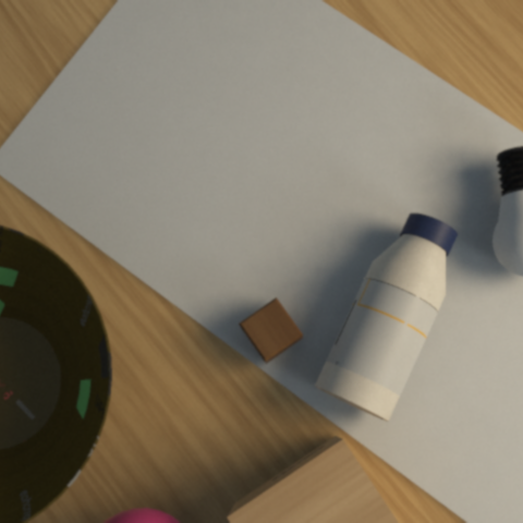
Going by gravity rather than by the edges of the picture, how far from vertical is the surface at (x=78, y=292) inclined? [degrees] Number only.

26

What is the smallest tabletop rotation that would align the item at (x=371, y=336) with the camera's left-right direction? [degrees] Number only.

64

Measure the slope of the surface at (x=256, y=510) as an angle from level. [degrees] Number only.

0

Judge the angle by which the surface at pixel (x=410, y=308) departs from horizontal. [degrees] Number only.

17

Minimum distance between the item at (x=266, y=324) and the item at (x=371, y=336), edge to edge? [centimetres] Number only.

1.8

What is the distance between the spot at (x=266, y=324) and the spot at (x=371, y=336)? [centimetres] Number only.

6.0

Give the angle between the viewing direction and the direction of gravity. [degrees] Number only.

10

